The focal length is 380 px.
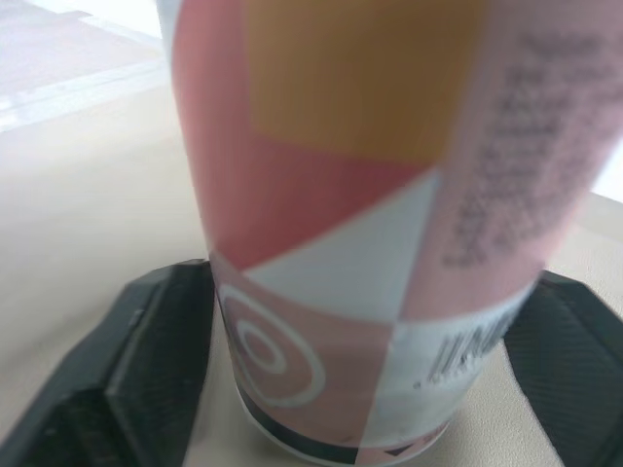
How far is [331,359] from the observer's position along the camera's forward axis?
6.1 cm

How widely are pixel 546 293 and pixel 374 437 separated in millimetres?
42

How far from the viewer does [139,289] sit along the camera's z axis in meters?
0.068

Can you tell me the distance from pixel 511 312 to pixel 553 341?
0.50 inches

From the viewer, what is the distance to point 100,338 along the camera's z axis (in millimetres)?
59

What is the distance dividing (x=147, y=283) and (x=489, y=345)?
0.206 feet

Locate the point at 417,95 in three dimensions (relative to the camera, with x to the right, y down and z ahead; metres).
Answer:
(0.010, -0.014, 0.038)

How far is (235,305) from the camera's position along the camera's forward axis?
66 mm

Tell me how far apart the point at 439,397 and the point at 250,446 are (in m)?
0.046

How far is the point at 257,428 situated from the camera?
0.089m

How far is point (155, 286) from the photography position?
2.70 inches

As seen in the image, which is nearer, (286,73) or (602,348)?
(286,73)

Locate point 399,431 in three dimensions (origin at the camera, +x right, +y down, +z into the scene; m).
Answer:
(0.016, 0.037, 0.072)

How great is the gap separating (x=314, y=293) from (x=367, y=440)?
0.037 meters

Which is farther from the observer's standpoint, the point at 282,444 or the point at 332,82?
the point at 282,444

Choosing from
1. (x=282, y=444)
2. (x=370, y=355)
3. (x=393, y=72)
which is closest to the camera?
(x=393, y=72)

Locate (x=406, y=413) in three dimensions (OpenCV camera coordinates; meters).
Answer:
(0.016, 0.032, 0.068)

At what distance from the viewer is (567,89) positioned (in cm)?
4.1

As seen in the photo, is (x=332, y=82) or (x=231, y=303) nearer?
(x=332, y=82)

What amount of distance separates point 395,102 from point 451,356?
0.042 metres

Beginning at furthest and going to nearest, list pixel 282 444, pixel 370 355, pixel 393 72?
pixel 282 444
pixel 370 355
pixel 393 72

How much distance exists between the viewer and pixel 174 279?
0.072 meters

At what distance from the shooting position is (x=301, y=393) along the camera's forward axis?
2.67 inches
